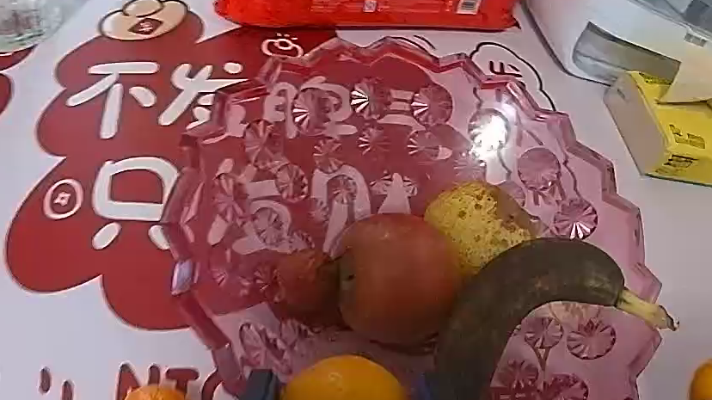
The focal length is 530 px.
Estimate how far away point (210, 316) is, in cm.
21.3
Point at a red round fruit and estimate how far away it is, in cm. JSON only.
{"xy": [396, 270], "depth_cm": 25.3}
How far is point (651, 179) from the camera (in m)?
0.430
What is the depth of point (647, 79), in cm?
42.3
